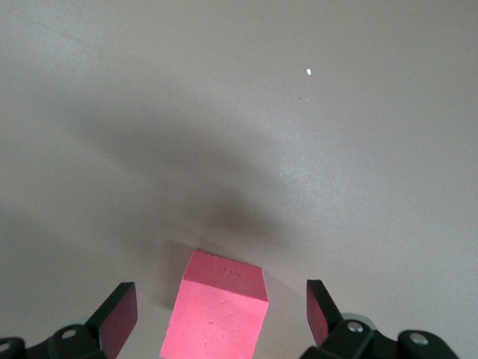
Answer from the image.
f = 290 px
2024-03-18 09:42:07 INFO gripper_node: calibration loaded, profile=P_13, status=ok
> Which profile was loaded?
P_13
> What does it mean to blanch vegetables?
Boil briefly, then cool in ice water
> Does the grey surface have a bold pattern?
No, it's plain and smooth
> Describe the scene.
A plain grey surface fills most of the view, with soft shadows and a tiny white speck on it. At the bottom, a pink block sits between the two black fingers of a gripper, which have dark reddish pads on their inner sides.
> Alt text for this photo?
A bright pink block sits on a plain grey surface between two black gripper fingers.
> Relative to the gripper's current aim, how far over and up or down is the pinkish-red cube near column 216, row 314? Tell me briefly.
0.5 centimeters left and 3.3 centimeters down in the gripper frame.
